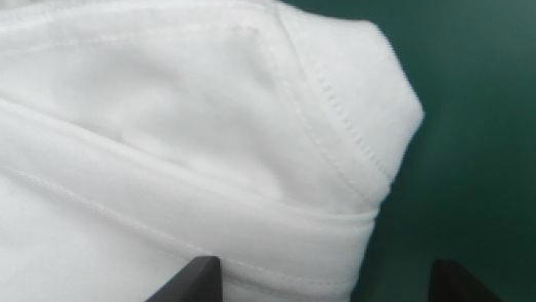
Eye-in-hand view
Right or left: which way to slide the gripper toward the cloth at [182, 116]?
Left, no doubt.

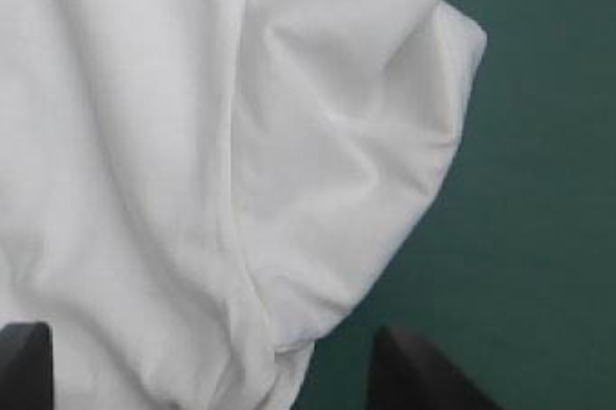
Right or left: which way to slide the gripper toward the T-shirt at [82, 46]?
Left, no doubt.

